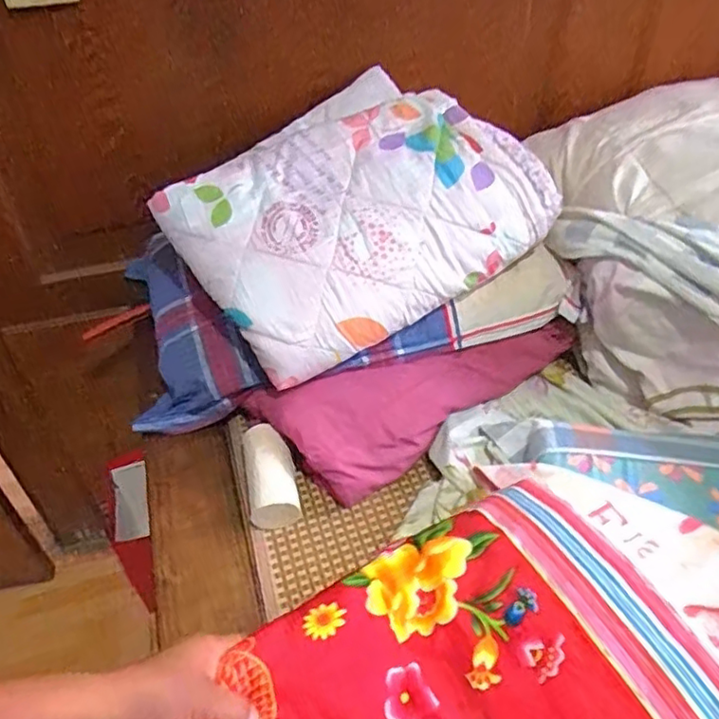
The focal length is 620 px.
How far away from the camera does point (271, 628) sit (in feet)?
1.630

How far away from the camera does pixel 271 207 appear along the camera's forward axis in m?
0.776

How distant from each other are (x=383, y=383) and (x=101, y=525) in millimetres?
908

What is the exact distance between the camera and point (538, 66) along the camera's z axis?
1.036 m

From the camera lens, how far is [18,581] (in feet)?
4.517

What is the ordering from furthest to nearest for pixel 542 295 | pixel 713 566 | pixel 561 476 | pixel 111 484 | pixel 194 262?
pixel 111 484, pixel 542 295, pixel 194 262, pixel 561 476, pixel 713 566

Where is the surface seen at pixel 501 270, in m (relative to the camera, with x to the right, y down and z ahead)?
(0.192, -0.120, 0.837)

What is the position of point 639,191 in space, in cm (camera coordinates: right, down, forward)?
(36.2, -21.7, 79.9)

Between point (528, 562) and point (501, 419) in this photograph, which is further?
point (501, 419)

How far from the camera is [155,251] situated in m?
0.946

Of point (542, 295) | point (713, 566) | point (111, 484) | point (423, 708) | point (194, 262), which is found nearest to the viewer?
point (423, 708)

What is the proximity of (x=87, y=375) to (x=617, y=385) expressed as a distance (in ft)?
2.998

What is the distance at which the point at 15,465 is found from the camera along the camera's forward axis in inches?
49.06

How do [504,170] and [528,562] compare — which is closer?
[528,562]

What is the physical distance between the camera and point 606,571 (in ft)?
1.724

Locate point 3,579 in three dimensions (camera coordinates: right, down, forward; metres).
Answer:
(-0.790, 0.487, 1.373)

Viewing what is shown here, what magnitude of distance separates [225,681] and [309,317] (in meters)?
0.401

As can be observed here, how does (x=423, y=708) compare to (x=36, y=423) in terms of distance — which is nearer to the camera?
(x=423, y=708)

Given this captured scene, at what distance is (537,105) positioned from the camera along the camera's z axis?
1.080m

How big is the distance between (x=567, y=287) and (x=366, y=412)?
33.9 centimetres

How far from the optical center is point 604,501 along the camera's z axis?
2.121ft

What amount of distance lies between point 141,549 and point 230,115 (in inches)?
30.85

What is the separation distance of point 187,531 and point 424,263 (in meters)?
0.434
